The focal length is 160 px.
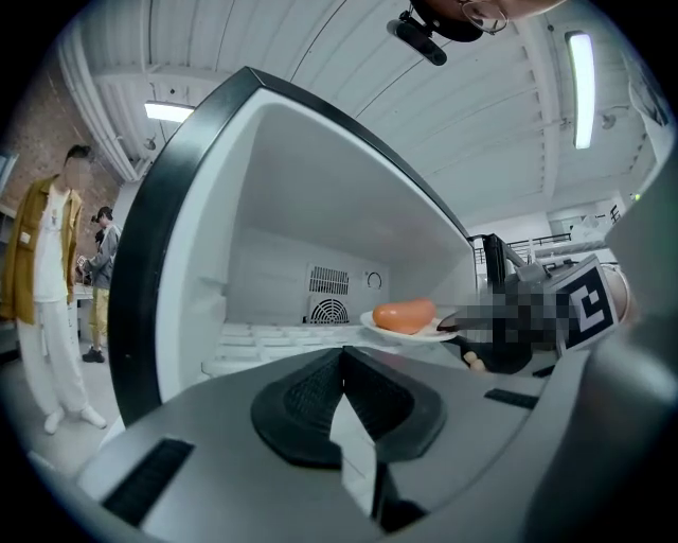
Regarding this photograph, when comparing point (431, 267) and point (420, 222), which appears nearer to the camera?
point (420, 222)

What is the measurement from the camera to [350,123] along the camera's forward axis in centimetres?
9.2

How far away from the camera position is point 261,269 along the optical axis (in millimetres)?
229

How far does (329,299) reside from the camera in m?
0.297

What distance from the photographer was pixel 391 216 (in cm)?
18.2

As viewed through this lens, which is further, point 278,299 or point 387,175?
point 278,299

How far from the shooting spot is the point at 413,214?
173 millimetres

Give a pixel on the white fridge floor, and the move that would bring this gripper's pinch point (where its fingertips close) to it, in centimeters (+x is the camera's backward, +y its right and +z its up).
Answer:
(266, 343), offset (-1.9, -7.4, -1.1)

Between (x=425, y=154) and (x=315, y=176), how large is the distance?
7.390ft

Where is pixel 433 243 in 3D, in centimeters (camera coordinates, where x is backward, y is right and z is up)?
(-24.0, 15.4, 4.5)

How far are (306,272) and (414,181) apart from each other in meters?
0.212

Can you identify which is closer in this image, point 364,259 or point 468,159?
point 364,259

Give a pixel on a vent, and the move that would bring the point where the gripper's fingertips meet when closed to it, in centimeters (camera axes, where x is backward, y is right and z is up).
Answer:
[329, 302], offset (-18.6, -2.8, -0.7)

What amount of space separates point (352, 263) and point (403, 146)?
201.6 cm

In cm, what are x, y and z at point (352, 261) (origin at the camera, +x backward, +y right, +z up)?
(-33.7, 2.5, 2.0)

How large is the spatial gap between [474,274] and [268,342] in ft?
1.110

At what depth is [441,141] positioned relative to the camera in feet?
4.415

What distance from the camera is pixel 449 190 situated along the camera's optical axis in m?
2.107

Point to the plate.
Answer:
[409, 337]

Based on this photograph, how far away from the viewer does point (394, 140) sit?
1.473 m
